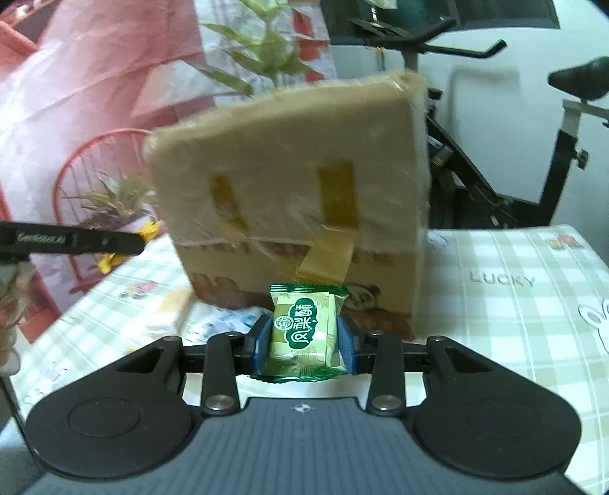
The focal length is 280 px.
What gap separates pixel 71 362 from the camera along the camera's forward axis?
11.63 inches

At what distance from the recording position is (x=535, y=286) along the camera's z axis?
0.851 ft

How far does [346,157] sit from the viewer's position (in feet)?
0.621

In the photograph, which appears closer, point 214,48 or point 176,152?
point 176,152

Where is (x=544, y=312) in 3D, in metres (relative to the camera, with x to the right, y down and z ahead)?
(0.263, 0.066, 0.221)

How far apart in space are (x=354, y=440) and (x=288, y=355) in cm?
8.0

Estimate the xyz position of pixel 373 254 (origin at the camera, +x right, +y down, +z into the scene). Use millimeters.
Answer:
(56, 2, 221)

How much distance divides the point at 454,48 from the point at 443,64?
0.472ft

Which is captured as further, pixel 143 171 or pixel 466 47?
pixel 466 47

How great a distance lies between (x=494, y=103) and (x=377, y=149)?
1.042 metres

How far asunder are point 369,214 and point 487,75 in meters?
1.070

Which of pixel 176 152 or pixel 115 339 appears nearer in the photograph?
pixel 176 152

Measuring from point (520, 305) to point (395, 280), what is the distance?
17.0 cm

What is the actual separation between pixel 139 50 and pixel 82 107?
0.203m

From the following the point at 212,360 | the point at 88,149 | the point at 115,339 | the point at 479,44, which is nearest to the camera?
the point at 212,360

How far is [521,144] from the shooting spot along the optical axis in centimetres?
76.5

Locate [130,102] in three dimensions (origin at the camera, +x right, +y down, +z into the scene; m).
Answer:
(-0.434, -0.375, 0.542)

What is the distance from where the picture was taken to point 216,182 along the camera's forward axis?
25.0 centimetres

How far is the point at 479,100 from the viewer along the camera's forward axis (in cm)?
84.3

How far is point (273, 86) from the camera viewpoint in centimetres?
70.7

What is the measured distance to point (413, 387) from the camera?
0.200 m

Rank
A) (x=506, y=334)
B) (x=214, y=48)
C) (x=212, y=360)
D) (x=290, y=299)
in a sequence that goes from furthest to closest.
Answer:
(x=214, y=48) → (x=506, y=334) → (x=290, y=299) → (x=212, y=360)

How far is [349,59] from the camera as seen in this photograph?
1.130 meters
